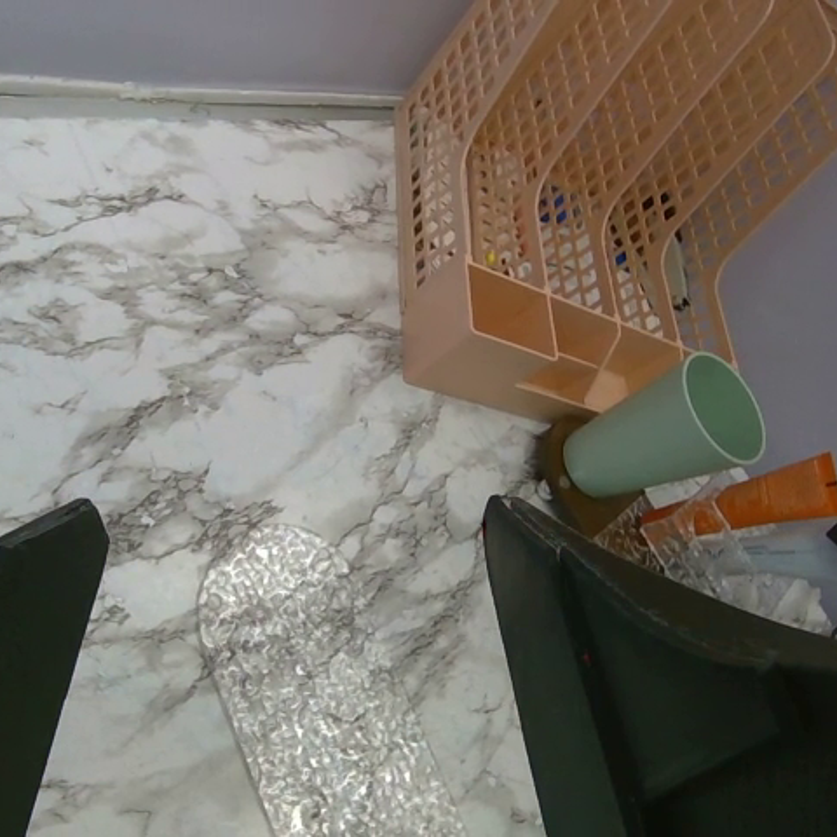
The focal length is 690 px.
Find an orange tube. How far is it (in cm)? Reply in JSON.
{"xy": [797, 492], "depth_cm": 47.7}
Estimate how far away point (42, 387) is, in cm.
41.6
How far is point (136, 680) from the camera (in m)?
0.378
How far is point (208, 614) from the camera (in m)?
0.411
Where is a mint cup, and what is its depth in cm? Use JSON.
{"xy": [693, 422], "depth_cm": 45.9}
